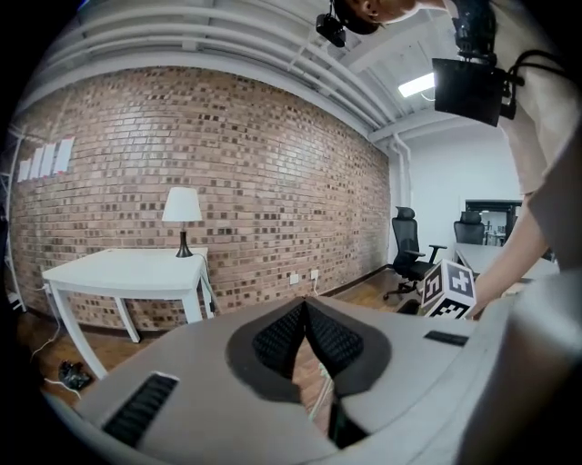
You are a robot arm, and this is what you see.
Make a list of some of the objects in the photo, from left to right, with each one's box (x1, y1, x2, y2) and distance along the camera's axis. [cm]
- white table lamp: [162, 187, 203, 258]; 54.7 cm
- black object: [176, 231, 193, 258]; 59.7 cm
- black office chair: [384, 207, 447, 300]; 120.1 cm

